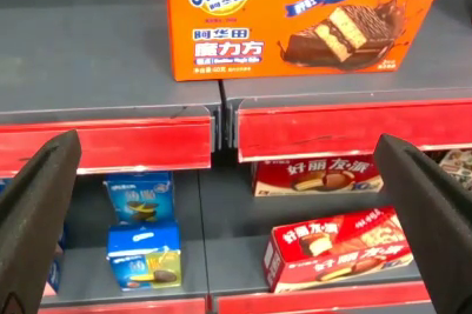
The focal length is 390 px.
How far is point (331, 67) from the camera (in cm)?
30.1
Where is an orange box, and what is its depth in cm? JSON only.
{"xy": [300, 15], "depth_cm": 26.6}
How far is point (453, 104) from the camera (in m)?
0.29
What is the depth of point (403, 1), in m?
0.26
